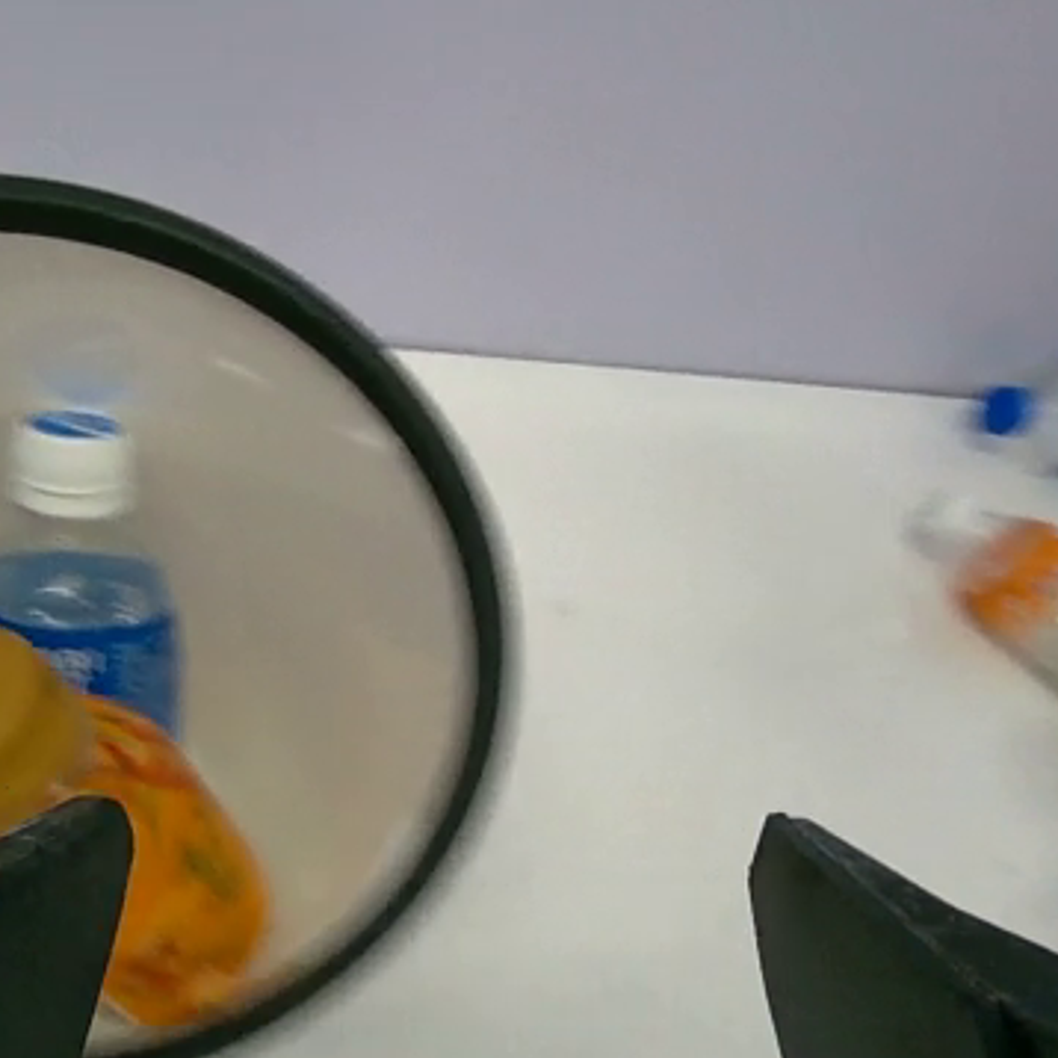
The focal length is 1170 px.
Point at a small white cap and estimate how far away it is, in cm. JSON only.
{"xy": [72, 456], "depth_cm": 30.5}
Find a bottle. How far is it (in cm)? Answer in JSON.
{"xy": [1024, 577], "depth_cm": 63.4}
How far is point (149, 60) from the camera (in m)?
0.410
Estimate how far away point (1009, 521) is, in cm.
67.2
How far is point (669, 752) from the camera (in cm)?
56.4
